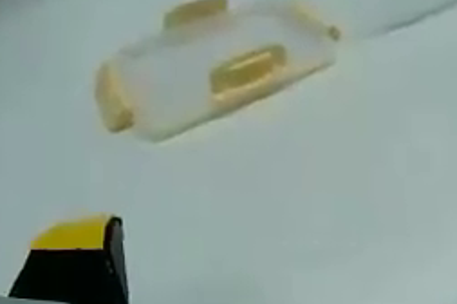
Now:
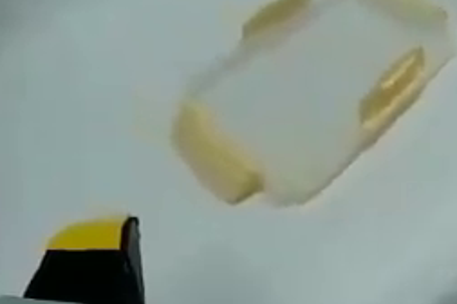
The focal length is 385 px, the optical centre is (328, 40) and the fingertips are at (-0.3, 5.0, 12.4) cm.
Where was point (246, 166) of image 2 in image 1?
[125, 105]
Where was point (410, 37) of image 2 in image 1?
[288, 41]
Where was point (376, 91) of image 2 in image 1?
[224, 69]
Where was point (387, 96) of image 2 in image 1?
[239, 78]
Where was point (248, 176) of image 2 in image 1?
[123, 114]
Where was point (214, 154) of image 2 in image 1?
[112, 98]
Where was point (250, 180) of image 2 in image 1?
[124, 117]
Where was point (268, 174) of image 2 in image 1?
[137, 116]
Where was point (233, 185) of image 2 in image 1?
[113, 119]
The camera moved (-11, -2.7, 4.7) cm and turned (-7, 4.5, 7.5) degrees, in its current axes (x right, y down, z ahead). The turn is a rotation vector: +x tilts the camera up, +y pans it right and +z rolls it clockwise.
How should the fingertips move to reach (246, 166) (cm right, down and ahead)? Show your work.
In image 1: (125, 105)
Lens distortion: too large to triangulate
Depth by eye ≈ 18.1 cm
Right of the camera ≈ -4.1 cm
Down from the camera ≈ 6.2 cm
From the fingertips = (right, down, depth) − fingertips = (-4.1, 6.2, 18.1) − (-0.3, 5.0, 12.4) = (-3.8, 1.2, 5.7) cm
Would the fingertips close on that exact spot? no
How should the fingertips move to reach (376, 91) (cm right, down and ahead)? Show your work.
In image 1: (224, 69)
Lens distortion: small
With the camera's turn undone = (224, 69) rotated by (7, -4.5, -7.5) degrees = (193, 38)
Shift in x = 193 − 376 = -183 px
Pixels from centre = 193 − 328 = -135 px
Depth = (focal length × move right − pixels from centre × move ahead) ÷ shift = (385 × (-11) − (-135) × 4.7) ÷ (-183) = (-4235 − (-634.5)) ÷ (-183) = -3600.5 ÷ (-183) = 19.7 cm
Right of the camera = (x − centre x) × depth ÷ focal length = (376 − 328) × 19.7 ÷ 385 = 2.5 cm
Down from the camera = (y − centre y) × depth ÷ focal length = (91 − 40) × 19.7 ÷ 385 = 2.6 cm
From the fingertips = (right, down, depth) − fingertips = (2.5, 2.6, 19.7) − (-0.3, 5.0, 12.4) = (2.8, -2.4, 7.3) cm
Would the fingertips close on that exact spot? no
